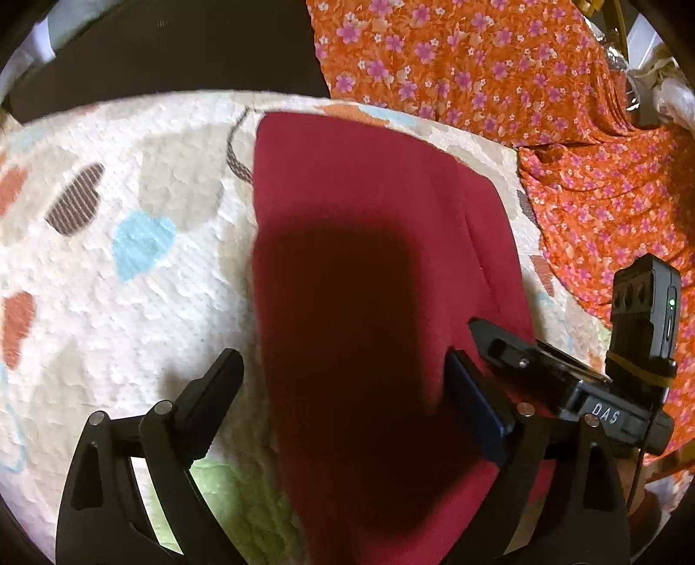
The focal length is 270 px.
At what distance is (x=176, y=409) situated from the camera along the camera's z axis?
0.064 metres

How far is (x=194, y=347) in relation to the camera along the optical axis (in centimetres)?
12.3

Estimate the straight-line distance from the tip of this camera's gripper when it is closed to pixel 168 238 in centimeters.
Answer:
13.2

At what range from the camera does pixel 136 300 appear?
0.123 metres

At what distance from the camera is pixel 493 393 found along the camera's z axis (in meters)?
0.075

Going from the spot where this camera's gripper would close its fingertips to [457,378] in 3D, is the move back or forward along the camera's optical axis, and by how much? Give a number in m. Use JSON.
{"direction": "back", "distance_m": 0.035}

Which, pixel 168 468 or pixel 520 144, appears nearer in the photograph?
pixel 168 468

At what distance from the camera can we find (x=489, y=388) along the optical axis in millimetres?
79

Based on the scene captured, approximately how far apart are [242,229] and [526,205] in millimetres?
391

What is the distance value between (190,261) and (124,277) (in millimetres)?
49

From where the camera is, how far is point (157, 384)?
0.107 meters

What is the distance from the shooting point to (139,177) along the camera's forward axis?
0.157 metres

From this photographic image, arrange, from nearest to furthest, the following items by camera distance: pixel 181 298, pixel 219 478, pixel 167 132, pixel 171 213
pixel 219 478 → pixel 181 298 → pixel 171 213 → pixel 167 132

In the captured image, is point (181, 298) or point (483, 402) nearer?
point (483, 402)

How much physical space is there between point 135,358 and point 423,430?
5.86 inches

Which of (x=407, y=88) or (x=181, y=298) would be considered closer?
(x=181, y=298)

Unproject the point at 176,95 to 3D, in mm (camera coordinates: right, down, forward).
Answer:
(-212, -239, 224)

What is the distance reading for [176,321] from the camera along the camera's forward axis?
0.126 metres

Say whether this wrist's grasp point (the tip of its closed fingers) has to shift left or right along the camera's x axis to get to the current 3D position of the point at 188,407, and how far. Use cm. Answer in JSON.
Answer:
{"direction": "left", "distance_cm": 4.8}

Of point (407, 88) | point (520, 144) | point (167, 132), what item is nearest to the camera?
point (167, 132)

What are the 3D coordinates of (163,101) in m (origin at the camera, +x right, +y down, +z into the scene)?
(-0.212, -0.217, 0.206)

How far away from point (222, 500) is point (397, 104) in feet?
1.594

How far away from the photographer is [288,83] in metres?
0.286

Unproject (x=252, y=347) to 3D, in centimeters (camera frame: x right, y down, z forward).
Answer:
(-4.8, 3.3, 13.3)

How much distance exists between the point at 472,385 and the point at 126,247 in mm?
207

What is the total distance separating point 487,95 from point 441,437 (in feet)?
1.597

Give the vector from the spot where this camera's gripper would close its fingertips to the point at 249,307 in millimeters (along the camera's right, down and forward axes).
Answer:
(-52, -23, 11)
